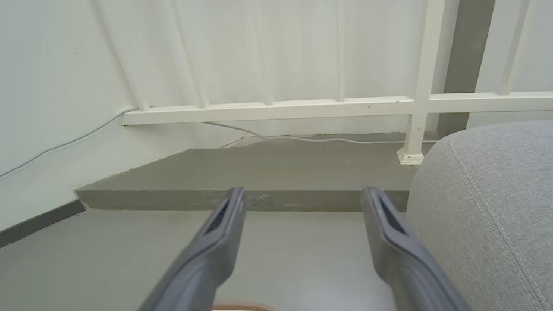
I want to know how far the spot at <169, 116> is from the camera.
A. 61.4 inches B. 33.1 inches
B.
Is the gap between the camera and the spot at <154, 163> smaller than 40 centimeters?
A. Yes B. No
B.
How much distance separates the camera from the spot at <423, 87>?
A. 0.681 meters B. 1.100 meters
A.
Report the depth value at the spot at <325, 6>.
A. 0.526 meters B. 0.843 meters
B.
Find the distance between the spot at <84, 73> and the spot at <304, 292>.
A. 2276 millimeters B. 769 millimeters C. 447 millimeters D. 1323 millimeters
B.
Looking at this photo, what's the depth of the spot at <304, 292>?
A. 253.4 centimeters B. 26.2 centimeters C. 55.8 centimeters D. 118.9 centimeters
C.
